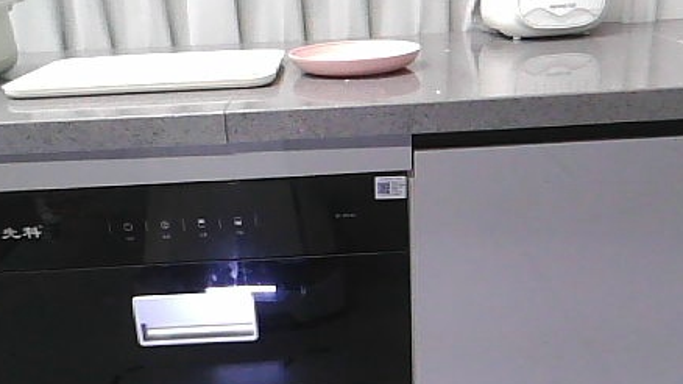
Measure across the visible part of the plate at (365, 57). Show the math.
Real span ≈ 17.6 cm
Edge pixels: (294, 62), (417, 55)
Apparent span = sqrt((417 - 294)^2 + (62 - 55)^2) = 123 px
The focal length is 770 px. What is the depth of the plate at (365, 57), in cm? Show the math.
Depth = focal length * real span / apparent span = 770 * 17.6 / 123 = 110.2 cm
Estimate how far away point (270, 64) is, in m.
1.161
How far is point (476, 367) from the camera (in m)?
1.101
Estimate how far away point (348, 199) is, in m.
1.000
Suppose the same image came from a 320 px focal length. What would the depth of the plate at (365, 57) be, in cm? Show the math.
Depth = focal length * real span / apparent span = 320 * 17.6 / 123 = 45.8 cm
